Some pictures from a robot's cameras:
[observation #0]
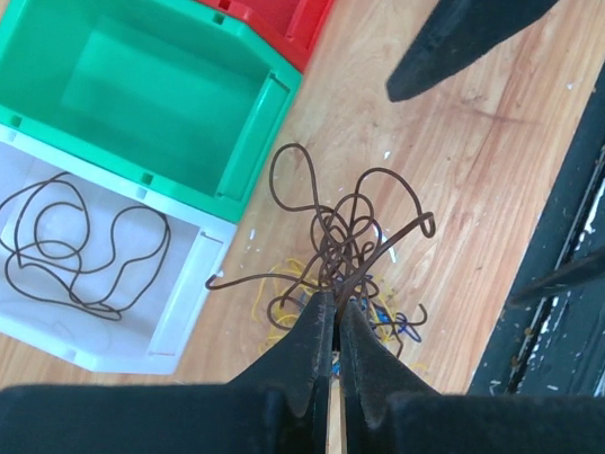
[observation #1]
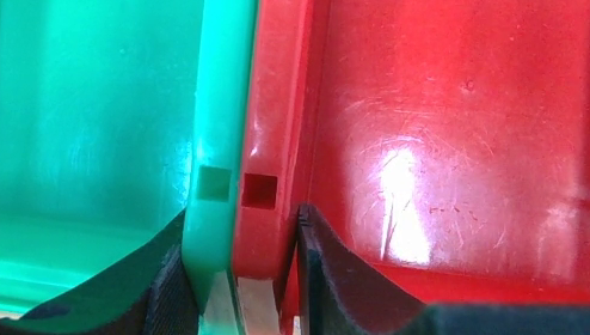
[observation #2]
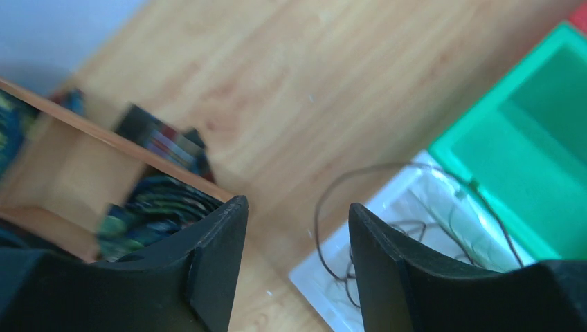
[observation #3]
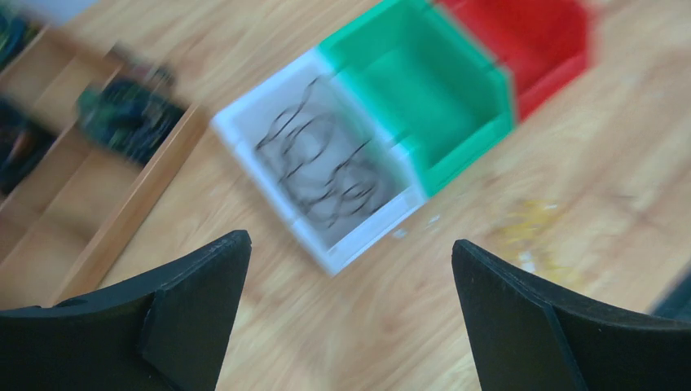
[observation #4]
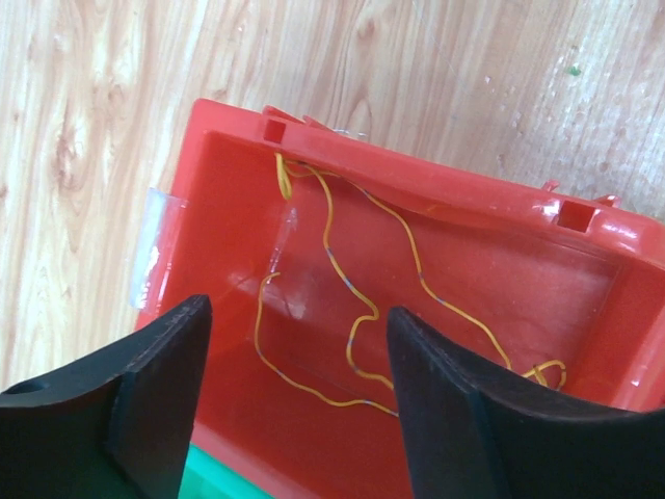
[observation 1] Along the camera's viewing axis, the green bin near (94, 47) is 18.5 cm out.
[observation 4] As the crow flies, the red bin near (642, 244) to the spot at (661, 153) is 8.5 cm.
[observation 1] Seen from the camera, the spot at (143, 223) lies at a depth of 18.7 cm.
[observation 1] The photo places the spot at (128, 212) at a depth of 18.7 cm.
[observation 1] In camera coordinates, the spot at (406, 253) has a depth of 17.9 cm.
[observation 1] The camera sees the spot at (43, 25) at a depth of 18.6 cm.
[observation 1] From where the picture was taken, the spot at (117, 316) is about 6.8 cm away.
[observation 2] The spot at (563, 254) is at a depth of 24.2 cm.
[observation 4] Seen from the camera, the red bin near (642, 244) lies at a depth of 11.3 cm.
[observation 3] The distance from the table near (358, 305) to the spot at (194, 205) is 20.8 cm.
